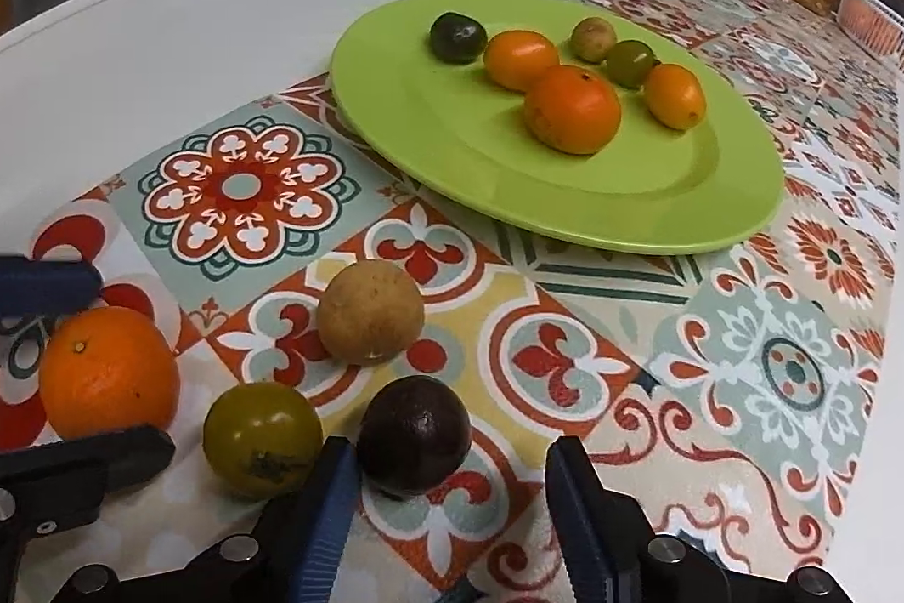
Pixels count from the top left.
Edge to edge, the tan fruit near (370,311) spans 0.029 m.
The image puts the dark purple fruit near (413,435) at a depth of 0.115 m.
